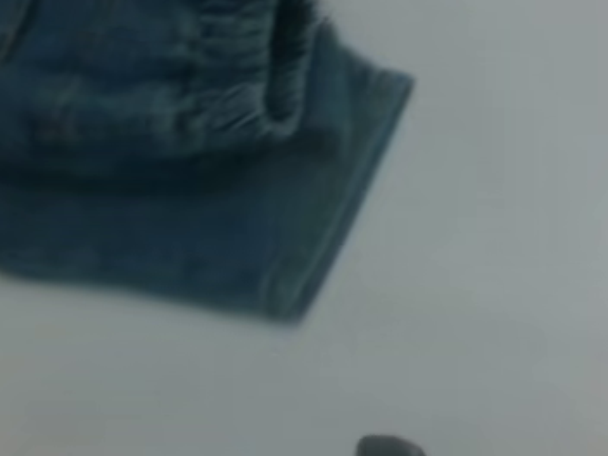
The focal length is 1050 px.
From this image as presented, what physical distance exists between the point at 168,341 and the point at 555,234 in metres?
0.216

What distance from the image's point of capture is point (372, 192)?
0.589m

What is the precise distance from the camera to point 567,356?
1.746 ft

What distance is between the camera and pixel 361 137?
597mm

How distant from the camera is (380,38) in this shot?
66.2 cm

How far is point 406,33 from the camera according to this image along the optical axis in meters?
0.666

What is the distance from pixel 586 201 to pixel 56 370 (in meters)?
0.300

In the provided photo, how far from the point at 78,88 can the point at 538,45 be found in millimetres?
287

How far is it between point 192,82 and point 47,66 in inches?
3.34

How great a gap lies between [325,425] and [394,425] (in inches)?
1.30

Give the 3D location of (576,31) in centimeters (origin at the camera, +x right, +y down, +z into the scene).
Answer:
(16.9, -12.2, 66.8)

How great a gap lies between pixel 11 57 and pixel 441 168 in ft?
0.815

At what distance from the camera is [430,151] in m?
0.608

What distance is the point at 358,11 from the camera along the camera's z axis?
0.677m

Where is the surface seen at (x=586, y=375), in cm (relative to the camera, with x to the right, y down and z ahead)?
(13.8, 7.3, 52.7)

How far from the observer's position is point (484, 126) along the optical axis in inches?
24.44

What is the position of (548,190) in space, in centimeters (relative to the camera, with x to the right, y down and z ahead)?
(13.5, -2.1, 59.3)

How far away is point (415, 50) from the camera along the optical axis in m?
0.657
